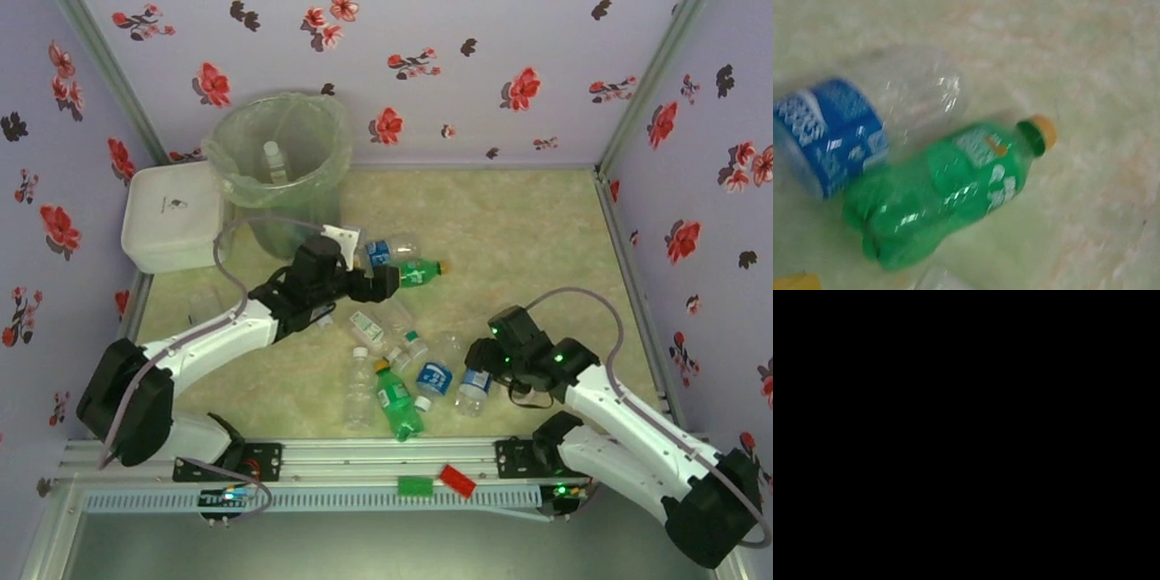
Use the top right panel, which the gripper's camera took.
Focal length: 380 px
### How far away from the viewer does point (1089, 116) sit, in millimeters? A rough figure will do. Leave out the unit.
378

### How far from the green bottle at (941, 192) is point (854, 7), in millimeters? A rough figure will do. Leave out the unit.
206

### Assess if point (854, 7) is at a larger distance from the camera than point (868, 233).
Yes

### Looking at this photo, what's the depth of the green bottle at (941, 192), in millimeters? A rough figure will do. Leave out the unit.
224

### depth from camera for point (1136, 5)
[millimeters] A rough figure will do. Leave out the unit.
516

